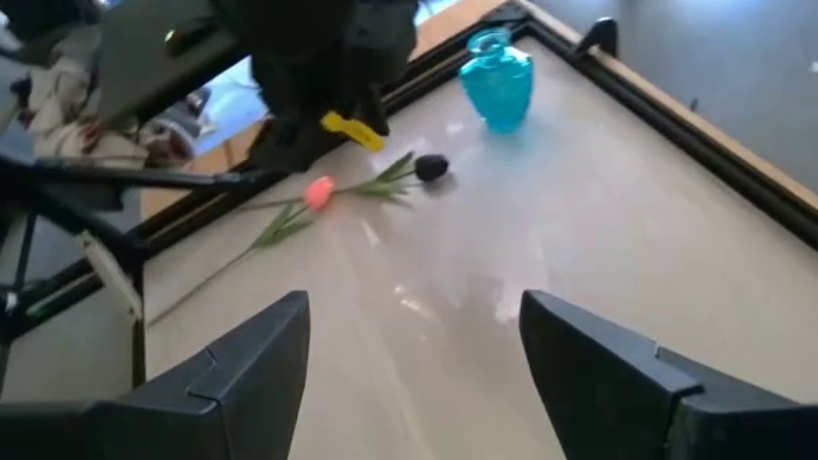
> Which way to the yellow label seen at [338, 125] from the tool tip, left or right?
Left, as far as I can tell.
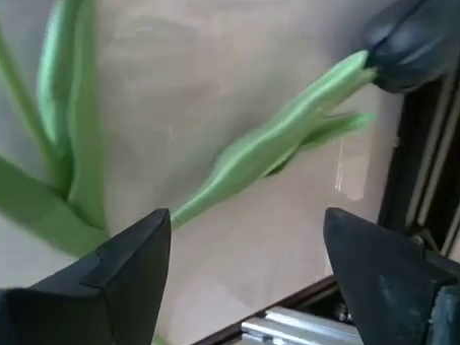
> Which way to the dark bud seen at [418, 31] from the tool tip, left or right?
Right, as far as I can tell.
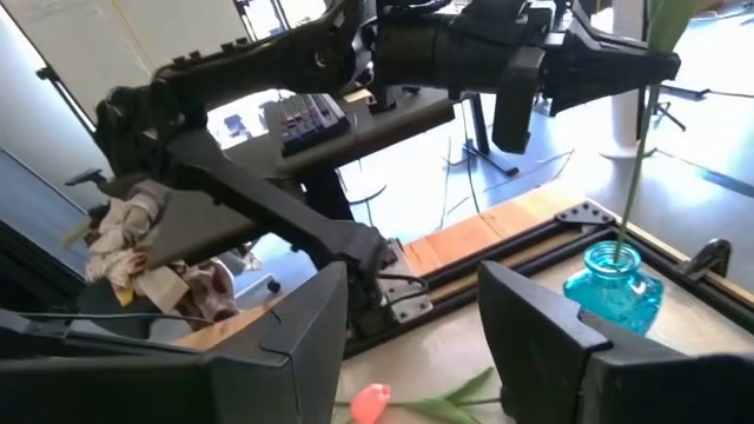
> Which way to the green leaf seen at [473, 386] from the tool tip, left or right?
Right, as far as I can tell.
